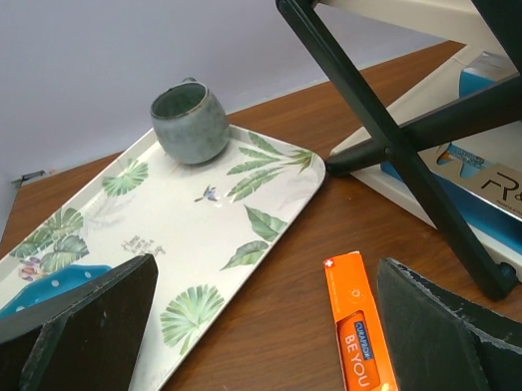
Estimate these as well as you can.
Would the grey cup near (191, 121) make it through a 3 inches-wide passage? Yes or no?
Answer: No.
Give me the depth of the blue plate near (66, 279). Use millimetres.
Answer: Seen from the camera, the blue plate near (66, 279) lies at a depth of 434 millimetres.
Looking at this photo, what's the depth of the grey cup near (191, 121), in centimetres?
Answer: The grey cup near (191, 121) appears at a camera distance of 47.5 centimetres.
